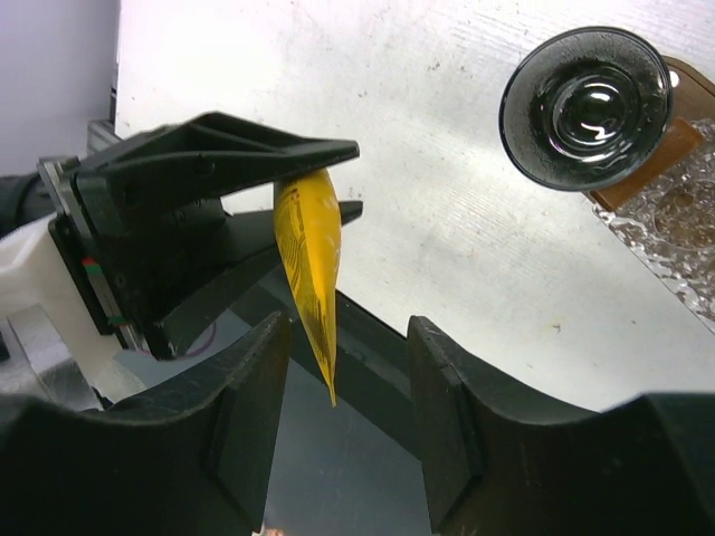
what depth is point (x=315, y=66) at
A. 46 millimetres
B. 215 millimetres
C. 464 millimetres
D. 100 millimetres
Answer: C.
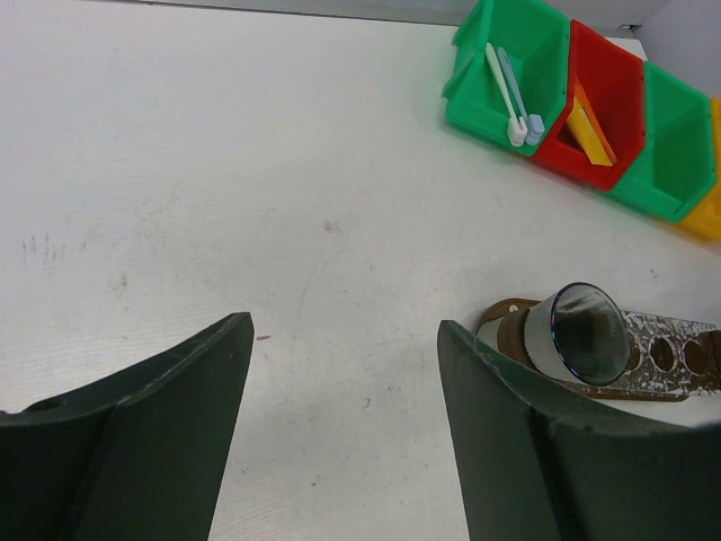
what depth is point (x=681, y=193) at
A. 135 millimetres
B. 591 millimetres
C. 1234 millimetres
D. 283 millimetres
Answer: B.
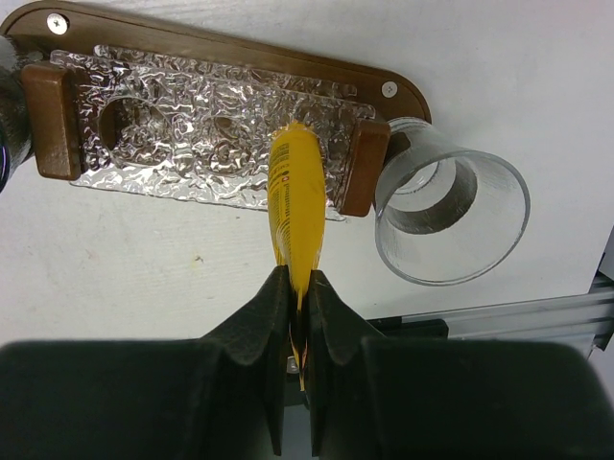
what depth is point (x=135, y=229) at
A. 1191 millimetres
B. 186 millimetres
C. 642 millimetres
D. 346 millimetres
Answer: D.
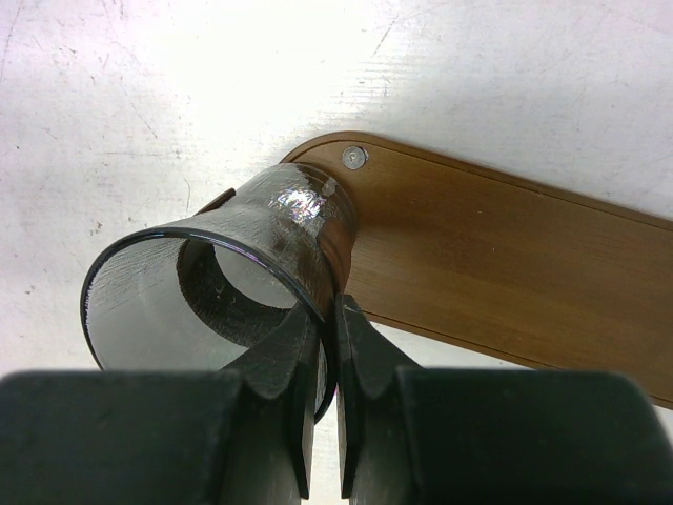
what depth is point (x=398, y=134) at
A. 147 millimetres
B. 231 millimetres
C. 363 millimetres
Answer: B.
